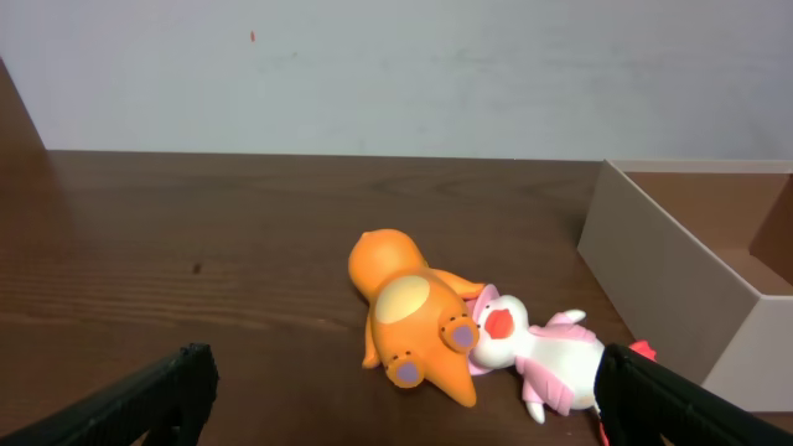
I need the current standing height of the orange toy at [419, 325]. around 72 mm
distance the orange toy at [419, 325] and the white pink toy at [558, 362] around 91 mm
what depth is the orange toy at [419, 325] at around 245 mm
